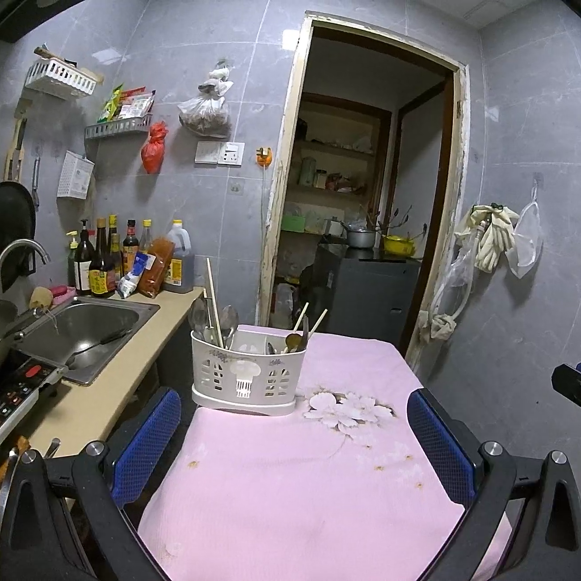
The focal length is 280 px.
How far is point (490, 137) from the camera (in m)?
0.778
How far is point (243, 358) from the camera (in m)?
0.407
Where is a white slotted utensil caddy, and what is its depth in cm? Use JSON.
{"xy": [240, 380], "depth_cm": 42.5}
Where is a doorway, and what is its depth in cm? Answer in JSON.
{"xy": [374, 188], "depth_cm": 206.3}
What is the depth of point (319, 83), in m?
1.691
